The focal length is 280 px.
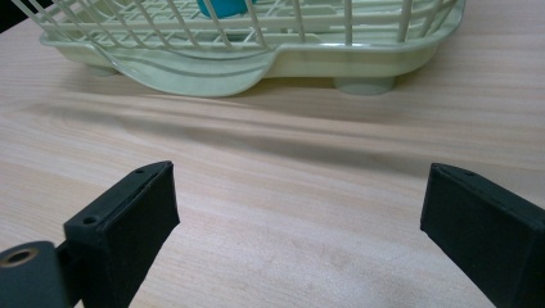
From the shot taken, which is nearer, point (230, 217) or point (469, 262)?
point (469, 262)

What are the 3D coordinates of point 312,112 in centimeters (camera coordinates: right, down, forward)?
(3.1, -3.2, 21.2)

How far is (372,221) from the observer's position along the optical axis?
15.1cm

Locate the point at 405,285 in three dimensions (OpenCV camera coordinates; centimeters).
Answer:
(6.2, 6.1, 12.9)

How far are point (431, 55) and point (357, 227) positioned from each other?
0.12 m

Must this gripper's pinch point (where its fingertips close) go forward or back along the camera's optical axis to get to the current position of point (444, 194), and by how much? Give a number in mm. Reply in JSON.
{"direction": "back", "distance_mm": 29}

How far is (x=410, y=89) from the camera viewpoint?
0.21m

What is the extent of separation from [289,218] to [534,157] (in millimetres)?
141

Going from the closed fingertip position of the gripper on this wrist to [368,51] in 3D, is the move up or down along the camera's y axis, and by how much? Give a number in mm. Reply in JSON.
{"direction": "up", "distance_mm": 70}

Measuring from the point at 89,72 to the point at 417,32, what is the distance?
0.35 meters

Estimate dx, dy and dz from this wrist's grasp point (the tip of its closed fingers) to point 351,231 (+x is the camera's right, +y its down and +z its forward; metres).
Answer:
(0.034, 0.035, 0.037)

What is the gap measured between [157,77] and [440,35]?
0.24m

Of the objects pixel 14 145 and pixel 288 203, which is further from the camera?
pixel 14 145

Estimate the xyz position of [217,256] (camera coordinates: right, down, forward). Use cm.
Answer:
(-3.0, 5.7, 15.6)

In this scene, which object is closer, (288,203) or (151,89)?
(288,203)

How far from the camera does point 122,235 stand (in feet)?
0.21

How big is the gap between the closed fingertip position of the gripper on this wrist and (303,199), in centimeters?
6.0

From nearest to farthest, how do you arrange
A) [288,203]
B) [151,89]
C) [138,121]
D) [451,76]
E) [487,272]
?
[487,272], [288,203], [451,76], [138,121], [151,89]

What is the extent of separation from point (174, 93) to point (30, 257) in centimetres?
22.7

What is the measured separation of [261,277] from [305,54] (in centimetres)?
14.2

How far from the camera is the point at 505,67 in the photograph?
0.20 m

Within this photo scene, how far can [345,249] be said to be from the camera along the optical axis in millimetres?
145

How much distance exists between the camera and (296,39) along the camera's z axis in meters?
0.19

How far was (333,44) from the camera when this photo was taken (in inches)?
6.92

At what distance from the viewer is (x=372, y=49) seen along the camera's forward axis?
167 millimetres

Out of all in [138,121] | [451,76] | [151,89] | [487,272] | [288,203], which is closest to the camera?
[487,272]

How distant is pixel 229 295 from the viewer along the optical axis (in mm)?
141
